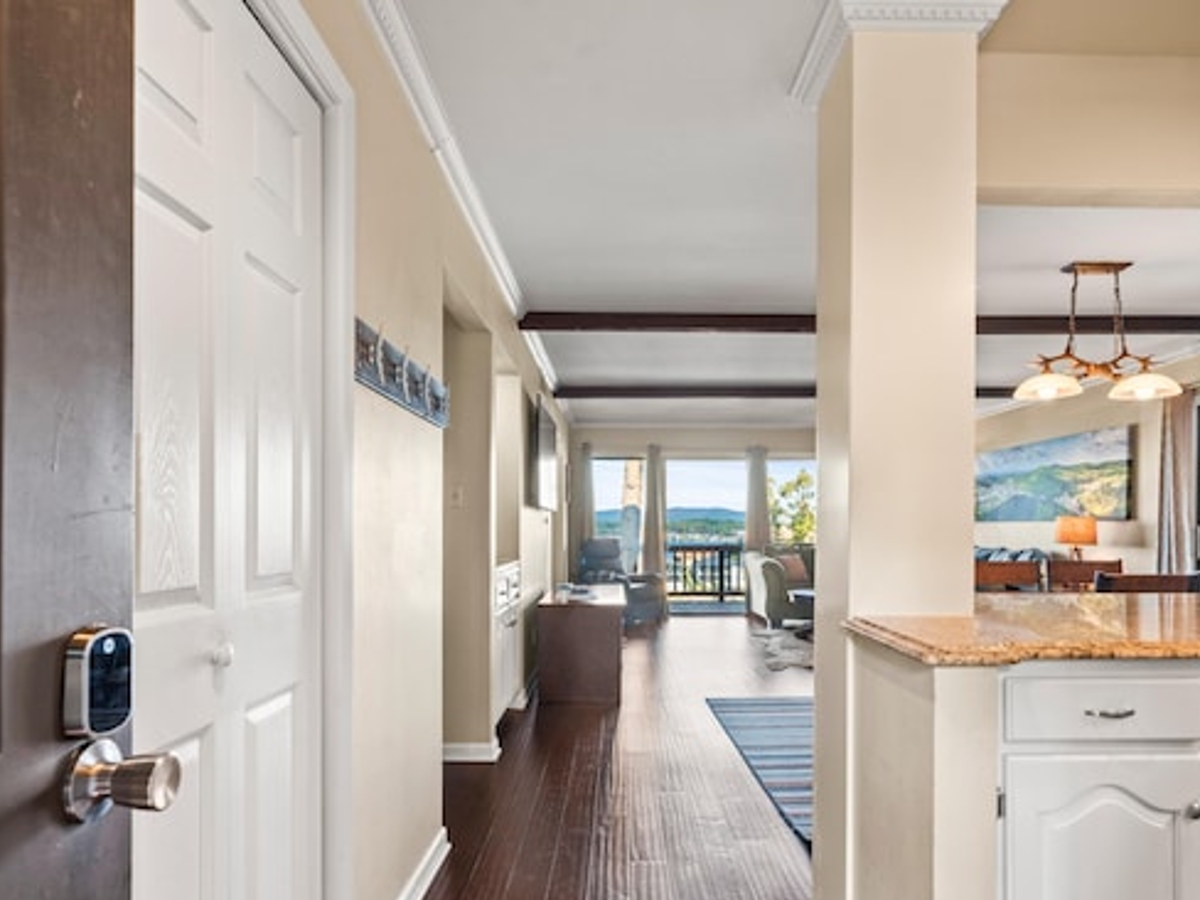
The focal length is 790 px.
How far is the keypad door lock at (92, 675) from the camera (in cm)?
61.9
